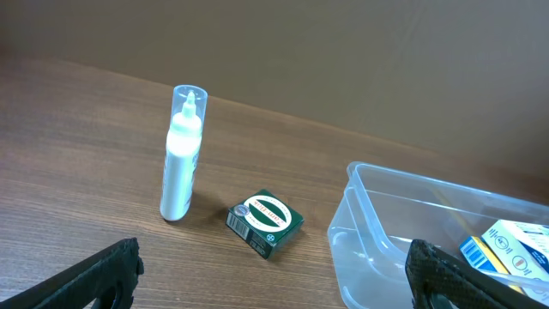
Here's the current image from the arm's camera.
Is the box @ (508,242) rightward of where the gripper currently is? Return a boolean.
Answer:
true
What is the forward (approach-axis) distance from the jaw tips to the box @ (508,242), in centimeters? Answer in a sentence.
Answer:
Along the gripper's pointing direction, the box @ (508,242) lies ahead of the fingertips by 17.7 centimeters.
